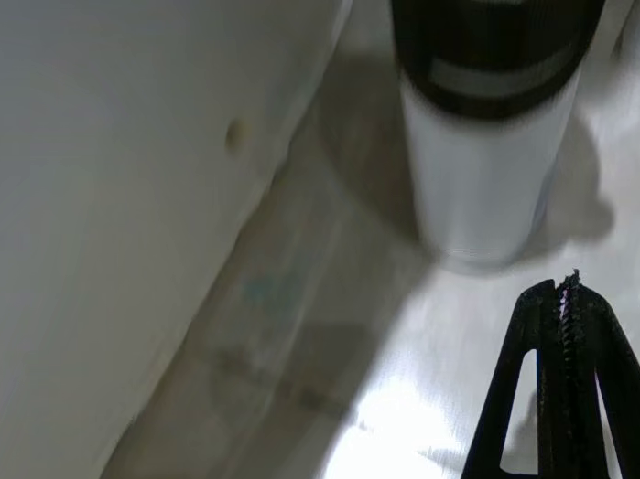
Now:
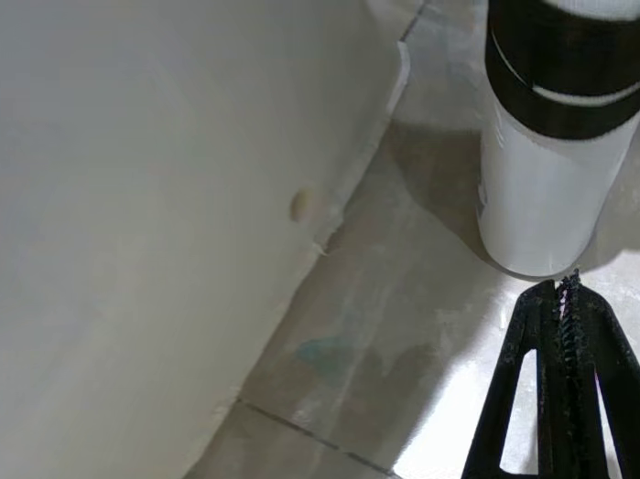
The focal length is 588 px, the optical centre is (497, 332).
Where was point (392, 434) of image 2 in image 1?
[344, 379]
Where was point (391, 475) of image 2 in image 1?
[344, 421]
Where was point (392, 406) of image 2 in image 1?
[346, 346]
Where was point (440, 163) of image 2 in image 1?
[390, 94]
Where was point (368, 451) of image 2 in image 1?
[320, 397]
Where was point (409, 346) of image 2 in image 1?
[362, 285]
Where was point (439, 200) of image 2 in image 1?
[389, 133]
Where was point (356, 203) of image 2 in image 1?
[302, 138]
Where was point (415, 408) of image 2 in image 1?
[370, 347]
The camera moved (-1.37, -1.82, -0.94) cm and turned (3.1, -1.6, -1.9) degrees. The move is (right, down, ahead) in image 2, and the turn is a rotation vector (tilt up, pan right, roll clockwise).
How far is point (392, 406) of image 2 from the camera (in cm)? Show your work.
Same point in image 1: (346, 346)
Lens distortion: small
Corrected for the turn = (346, 346) rotated by (-3.1, 1.6, 1.9) degrees = (362, 373)
Disparity in y = 373 − 406 = -33 px
Pixels from centre = 373 − 332 = 41 px
Depth = (focal length × move down − pixels from centre × move ahead) ÷ disparity = (588 × (-1.82) − 41 × (-0.94)) ÷ (-33) = (-1070.16 − (-38.54)) ÷ (-33) = -1031.62 ÷ (-33) = 31.3 cm
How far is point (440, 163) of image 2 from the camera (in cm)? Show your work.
Same point in image 1: (390, 94)
Lens distortion: small
Corrected for the turn = (390, 94) rotated by (-3.1, 1.6, 1.9) degrees = (416, 128)
Disparity in y = 128 − 163 = -35 px
Pixels from centre = 128 − 332 = -204 px
Depth = (focal length × move down − pixels from centre × move ahead) ÷ disparity = (588 × (-1.82) − (-204) × (-0.94)) ÷ (-35) = (-1070.16 − 191.76) ÷ (-35) = -1261.92 ÷ (-35) = 36.1 cm
